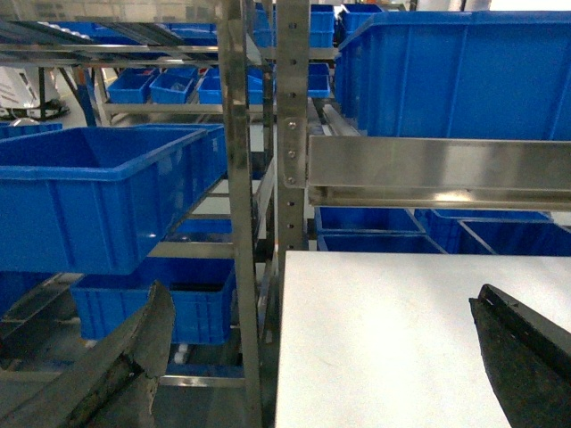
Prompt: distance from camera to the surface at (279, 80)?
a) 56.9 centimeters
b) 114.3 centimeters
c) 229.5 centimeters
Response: a

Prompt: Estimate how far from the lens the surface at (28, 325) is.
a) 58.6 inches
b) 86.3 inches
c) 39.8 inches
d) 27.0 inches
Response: c

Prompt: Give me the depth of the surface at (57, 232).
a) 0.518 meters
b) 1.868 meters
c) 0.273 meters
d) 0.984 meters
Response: a

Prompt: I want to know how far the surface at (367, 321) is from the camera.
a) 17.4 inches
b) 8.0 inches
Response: a

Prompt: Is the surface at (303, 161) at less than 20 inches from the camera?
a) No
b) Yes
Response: a

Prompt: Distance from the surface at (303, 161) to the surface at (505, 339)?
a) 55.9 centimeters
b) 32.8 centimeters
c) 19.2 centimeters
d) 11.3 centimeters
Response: a

